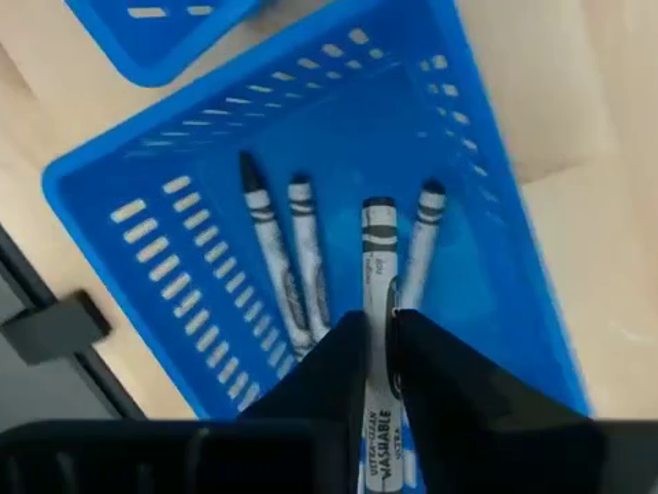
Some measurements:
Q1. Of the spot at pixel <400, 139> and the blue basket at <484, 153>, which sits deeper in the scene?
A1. The spot at pixel <400, 139>.

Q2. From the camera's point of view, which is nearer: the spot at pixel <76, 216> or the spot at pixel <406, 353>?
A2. The spot at pixel <406, 353>.

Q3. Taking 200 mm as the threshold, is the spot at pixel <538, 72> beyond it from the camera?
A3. No.

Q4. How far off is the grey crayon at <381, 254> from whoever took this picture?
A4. 102 mm.

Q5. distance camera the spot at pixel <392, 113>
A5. 147 mm.

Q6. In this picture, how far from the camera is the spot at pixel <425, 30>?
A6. 99 mm.

